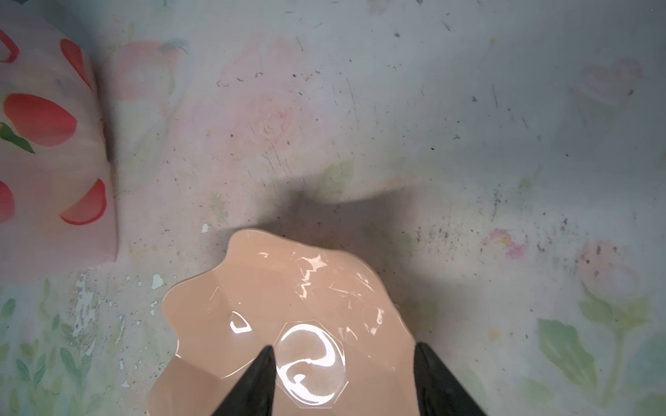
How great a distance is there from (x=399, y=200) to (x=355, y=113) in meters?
0.09

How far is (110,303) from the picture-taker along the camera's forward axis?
1.146 feet

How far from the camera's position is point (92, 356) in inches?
14.06

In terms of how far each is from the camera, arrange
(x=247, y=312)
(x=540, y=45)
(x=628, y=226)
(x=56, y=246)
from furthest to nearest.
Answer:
(x=56, y=246)
(x=247, y=312)
(x=540, y=45)
(x=628, y=226)

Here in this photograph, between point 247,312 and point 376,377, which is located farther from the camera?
point 247,312

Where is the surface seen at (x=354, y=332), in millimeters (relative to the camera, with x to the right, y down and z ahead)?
(20, 108, 222)

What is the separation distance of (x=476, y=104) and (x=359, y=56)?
117mm

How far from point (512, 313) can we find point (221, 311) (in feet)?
0.85

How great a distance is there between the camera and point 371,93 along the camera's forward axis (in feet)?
0.78

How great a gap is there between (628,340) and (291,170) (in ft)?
0.99

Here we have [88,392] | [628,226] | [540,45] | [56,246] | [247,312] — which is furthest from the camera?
[88,392]

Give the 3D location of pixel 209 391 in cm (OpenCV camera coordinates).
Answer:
(-12.1, 16.9, 23.9)

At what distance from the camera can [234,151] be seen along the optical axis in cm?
28.9

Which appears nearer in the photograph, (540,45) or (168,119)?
(540,45)

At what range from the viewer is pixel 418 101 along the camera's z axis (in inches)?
8.77

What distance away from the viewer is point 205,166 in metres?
0.30

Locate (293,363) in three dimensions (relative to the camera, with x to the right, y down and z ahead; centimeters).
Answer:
(-3.9, 14.9, 24.7)

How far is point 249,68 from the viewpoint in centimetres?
28.8

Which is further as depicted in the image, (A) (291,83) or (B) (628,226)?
(A) (291,83)

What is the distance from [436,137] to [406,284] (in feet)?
0.41

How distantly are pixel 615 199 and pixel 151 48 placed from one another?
517 millimetres

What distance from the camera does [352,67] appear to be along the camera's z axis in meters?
0.25

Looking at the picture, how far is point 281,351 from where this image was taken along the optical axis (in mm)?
252
